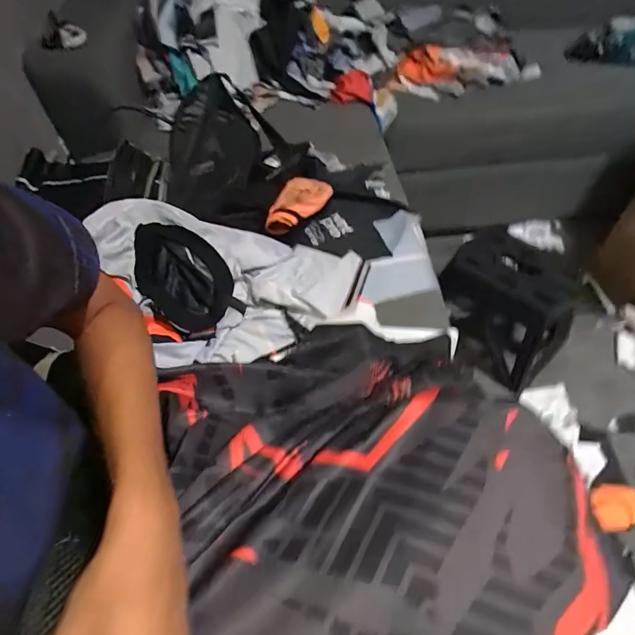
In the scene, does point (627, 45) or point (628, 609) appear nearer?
point (628, 609)

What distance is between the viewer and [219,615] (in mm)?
259

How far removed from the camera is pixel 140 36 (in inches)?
41.57

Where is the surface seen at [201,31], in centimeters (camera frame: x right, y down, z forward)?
(-27.5, -66.7, 103.0)

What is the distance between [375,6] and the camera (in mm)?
1143

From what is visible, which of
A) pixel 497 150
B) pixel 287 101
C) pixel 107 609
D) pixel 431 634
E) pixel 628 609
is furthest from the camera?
pixel 497 150

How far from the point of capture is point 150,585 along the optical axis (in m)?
0.208

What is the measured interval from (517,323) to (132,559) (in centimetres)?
103.4

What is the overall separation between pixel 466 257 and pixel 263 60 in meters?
0.684

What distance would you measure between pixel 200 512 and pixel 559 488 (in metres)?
0.318

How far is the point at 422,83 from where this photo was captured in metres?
1.106

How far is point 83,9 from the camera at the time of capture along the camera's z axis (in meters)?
1.093

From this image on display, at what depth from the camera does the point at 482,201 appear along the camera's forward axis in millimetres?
1343

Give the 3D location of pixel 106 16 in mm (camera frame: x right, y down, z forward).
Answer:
(-520, -732, 1080)

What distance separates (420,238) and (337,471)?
1.668 feet

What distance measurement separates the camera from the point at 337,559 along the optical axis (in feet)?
0.949

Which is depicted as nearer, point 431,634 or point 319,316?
point 431,634

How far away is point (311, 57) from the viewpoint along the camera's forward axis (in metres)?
1.151

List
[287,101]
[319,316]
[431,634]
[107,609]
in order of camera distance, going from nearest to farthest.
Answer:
[107,609]
[431,634]
[319,316]
[287,101]

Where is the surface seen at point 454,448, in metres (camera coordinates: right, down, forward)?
(0.125, 0.120, 0.346)

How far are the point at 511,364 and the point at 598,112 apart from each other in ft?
2.271

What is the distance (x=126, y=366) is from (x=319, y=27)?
118.4 centimetres

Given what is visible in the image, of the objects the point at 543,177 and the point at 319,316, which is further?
the point at 543,177
